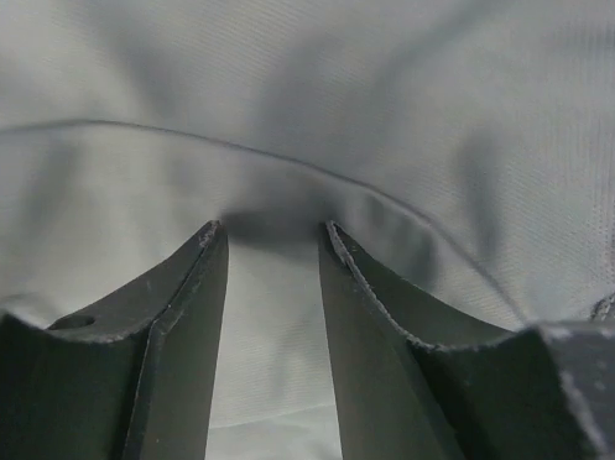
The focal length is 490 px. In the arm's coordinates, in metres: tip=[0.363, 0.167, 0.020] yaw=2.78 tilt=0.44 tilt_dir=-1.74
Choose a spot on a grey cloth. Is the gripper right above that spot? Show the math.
Grey cloth: at (121, 57)
Where the gripper would land: (273, 220)
Offset right in the picture: about -0.042 m
Offset up in the picture: about 0.051 m
Picture right, in the arm's axes = (cos(yaw), sin(yaw)) = (cos(2.78), sin(2.78)) = (-0.935, 0.354)
Picture up, in the arm's axes = (-sin(yaw), cos(yaw)) = (-0.354, -0.935)
Move = offset right * picture right + offset up * picture up = -0.042 * (-0.935, 0.354) + 0.051 * (-0.354, -0.935) = (0.021, -0.063) m
New position = tip + move = (0.363, 0.167) + (0.021, -0.063) = (0.384, 0.104) m
Length of the move = sqrt(0.021^2 + (-0.063)^2) = 0.066 m
Lined up (within 0.02 m)? 0.066 >= 0.02, so no
